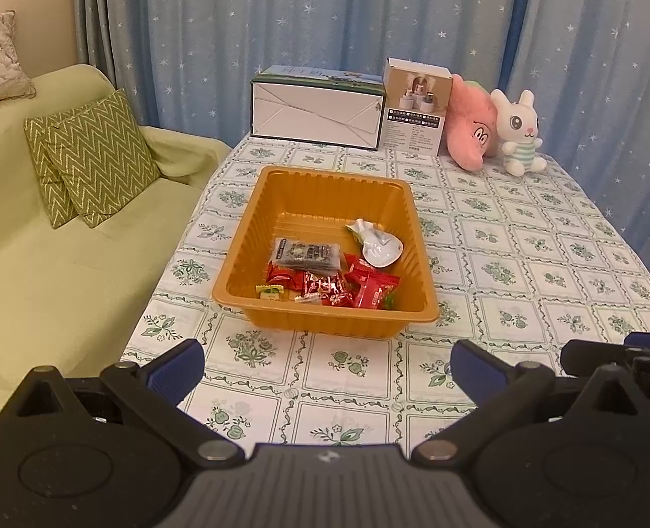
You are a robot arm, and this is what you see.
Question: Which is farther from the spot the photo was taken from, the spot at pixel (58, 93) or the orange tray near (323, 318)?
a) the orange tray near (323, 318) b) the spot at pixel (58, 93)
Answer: b) the spot at pixel (58, 93)

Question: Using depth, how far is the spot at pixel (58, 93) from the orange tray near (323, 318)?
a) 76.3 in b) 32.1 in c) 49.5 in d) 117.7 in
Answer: c) 49.5 in

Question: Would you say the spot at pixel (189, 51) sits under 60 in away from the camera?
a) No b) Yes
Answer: b) Yes

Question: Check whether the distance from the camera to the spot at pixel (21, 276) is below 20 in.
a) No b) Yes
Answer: a) No

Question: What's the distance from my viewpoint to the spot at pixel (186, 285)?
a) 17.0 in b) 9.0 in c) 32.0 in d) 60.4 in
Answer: a) 17.0 in

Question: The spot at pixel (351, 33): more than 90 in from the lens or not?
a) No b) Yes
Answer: a) No

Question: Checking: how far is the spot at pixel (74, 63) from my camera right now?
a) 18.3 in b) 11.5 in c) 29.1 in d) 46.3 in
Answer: d) 46.3 in

